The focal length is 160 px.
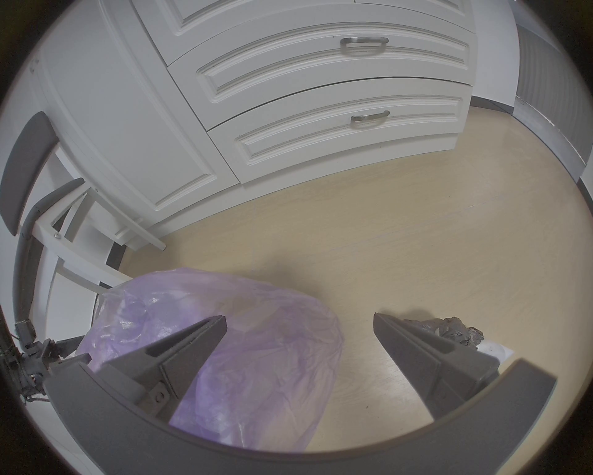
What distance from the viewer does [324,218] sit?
41.3 cm

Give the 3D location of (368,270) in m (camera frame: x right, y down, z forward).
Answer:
(0.150, 0.068, 0.313)

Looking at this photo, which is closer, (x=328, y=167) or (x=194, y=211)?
(x=328, y=167)

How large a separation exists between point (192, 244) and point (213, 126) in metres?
0.397

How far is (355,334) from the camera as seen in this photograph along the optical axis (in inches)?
10.18

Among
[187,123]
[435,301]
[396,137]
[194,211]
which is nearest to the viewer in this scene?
[435,301]

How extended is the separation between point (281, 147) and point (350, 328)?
1.468 ft

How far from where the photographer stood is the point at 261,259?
403 millimetres

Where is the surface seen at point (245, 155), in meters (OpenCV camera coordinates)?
(-0.136, -0.219, 0.387)

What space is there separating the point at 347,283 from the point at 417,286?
14.5 cm

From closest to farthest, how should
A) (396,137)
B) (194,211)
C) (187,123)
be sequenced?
(187,123) < (396,137) < (194,211)

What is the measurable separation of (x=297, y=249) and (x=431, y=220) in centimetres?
34.0

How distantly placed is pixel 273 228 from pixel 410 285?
14.17 inches

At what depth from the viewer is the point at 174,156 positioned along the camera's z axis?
0.341 metres

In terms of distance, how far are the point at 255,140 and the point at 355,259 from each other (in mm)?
373

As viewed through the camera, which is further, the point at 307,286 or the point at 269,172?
the point at 269,172

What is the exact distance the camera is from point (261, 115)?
309 millimetres

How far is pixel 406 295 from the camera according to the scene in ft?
0.867

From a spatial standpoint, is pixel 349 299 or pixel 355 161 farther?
pixel 355 161

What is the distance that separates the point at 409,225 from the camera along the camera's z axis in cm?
33.3

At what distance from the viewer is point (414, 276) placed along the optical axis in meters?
0.276

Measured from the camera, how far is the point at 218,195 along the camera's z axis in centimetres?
49.3

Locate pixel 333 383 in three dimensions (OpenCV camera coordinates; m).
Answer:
(0.067, 0.260, 0.222)
